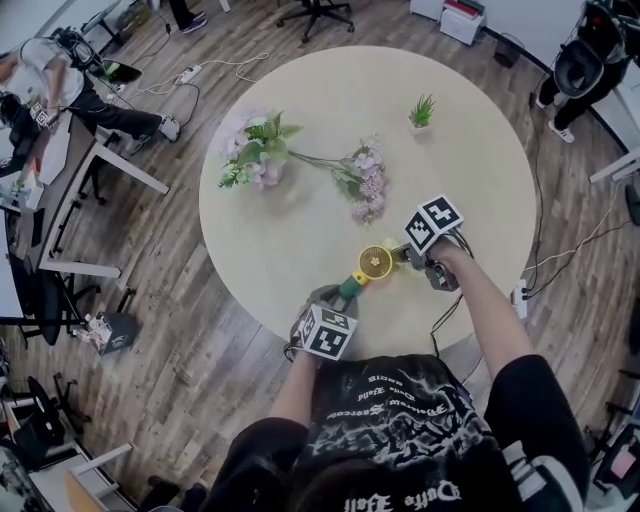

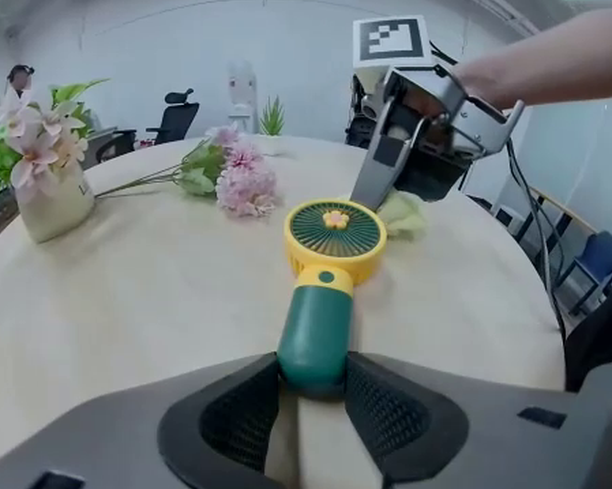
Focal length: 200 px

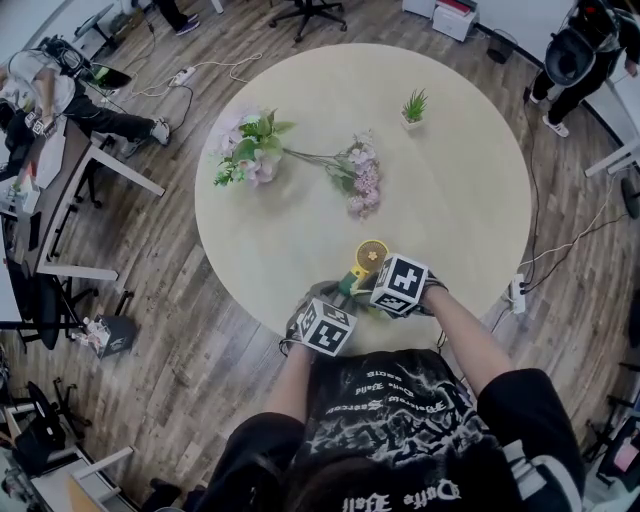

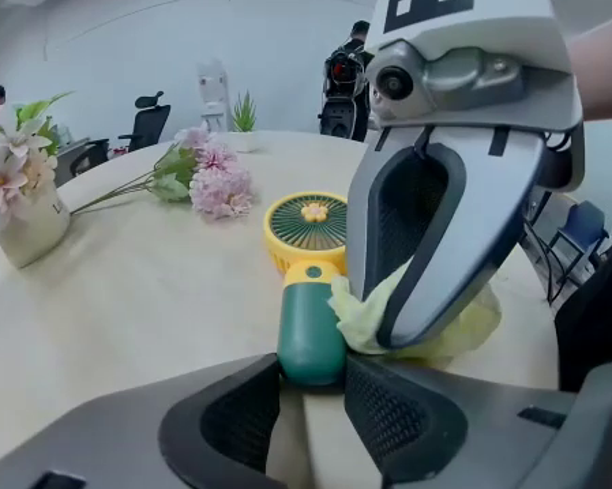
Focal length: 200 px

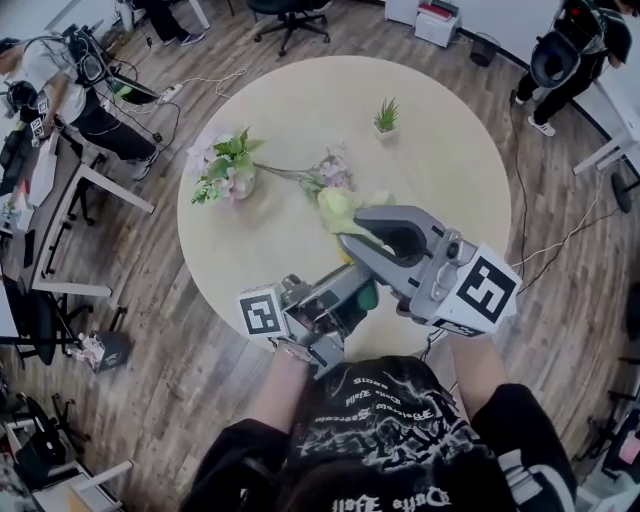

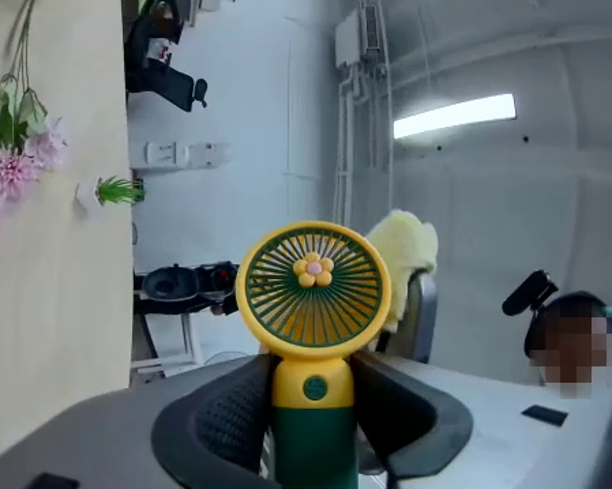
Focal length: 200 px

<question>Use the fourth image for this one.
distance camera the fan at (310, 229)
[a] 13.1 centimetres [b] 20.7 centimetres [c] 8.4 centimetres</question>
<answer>a</answer>
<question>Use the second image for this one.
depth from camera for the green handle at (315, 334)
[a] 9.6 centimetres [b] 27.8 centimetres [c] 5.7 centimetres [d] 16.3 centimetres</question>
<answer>a</answer>
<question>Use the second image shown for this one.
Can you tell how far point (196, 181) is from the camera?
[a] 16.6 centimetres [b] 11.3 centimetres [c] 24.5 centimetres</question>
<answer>c</answer>
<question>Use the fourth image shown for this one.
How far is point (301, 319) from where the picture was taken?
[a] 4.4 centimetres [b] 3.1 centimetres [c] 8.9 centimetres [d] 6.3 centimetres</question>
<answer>c</answer>
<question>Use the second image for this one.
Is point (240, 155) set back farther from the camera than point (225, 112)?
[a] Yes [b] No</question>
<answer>b</answer>
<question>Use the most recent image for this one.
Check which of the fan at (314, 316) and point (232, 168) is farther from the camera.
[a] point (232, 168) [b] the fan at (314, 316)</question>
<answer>a</answer>
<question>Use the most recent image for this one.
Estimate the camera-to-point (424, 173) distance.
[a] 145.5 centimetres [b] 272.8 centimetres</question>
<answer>b</answer>
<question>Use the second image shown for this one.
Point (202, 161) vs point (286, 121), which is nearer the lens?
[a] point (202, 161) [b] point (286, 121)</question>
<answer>a</answer>
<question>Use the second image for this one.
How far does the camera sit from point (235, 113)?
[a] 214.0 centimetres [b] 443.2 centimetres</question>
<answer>a</answer>
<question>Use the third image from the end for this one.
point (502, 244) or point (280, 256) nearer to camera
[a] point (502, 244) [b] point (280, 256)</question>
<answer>a</answer>
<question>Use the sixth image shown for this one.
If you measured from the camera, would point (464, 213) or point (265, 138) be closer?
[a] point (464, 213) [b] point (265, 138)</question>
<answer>a</answer>
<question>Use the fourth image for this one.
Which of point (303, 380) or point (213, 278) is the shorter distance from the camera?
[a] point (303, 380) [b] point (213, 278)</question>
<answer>a</answer>
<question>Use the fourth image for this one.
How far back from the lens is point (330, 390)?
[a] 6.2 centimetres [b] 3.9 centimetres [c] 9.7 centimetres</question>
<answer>c</answer>
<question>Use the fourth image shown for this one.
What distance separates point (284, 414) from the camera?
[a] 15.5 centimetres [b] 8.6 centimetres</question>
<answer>b</answer>
